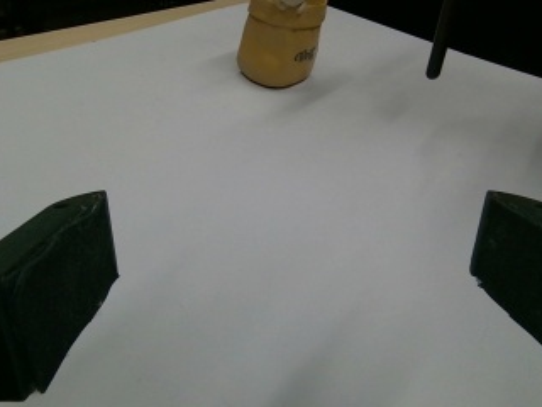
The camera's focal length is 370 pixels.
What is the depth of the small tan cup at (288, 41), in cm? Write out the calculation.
Physical span ≈ 7.5 cm
Edges: (242, 31), (316, 48)
Span in pixels = sqrt((316 - 242)^2 + (48 - 31)^2) = 76 px
Depth = focal length * physical span / span in pixels = 370 * 7.5 / 76 = 36.5 cm
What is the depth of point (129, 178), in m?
0.24
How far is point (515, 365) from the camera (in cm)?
18.7
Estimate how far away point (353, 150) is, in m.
0.31
